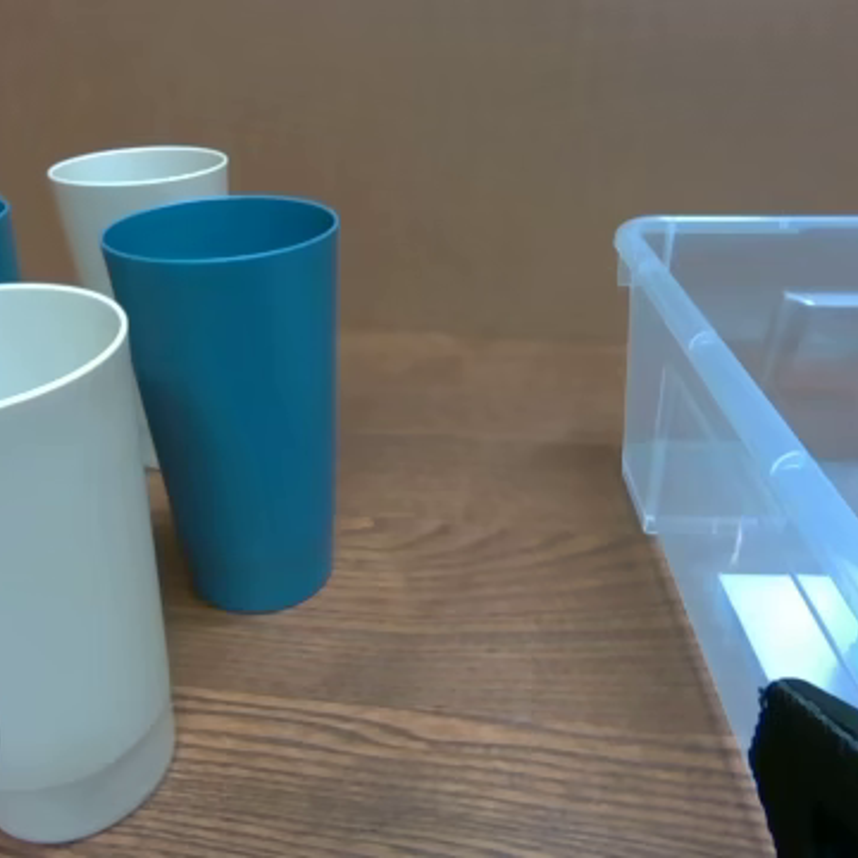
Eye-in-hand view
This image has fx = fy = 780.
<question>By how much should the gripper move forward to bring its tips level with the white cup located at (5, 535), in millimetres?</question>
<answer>87 mm</answer>
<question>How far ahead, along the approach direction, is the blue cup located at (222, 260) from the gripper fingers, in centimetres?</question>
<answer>18.3 cm</answer>
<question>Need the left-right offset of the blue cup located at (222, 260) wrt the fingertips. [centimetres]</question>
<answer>left 5.2 cm</answer>
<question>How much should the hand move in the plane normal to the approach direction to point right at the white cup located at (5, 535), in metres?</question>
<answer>left 0.091 m / down 0.033 m</answer>
